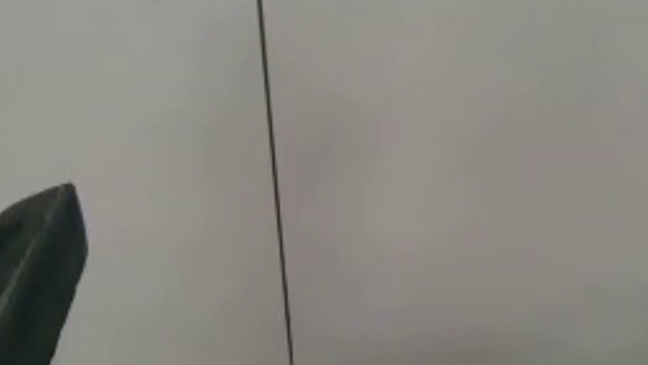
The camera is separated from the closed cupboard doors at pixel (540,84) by 57cm.
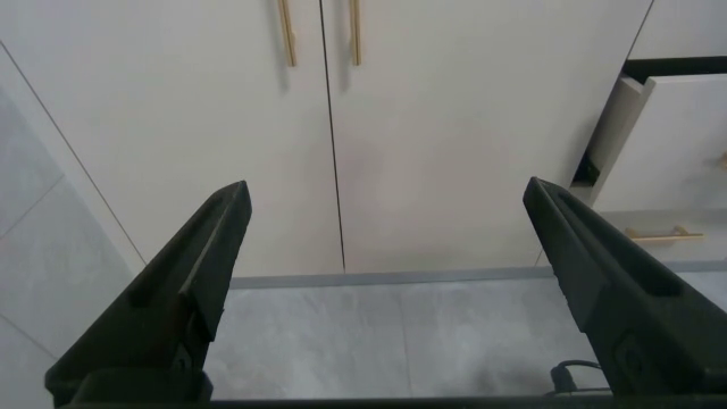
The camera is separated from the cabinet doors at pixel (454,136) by 57cm.
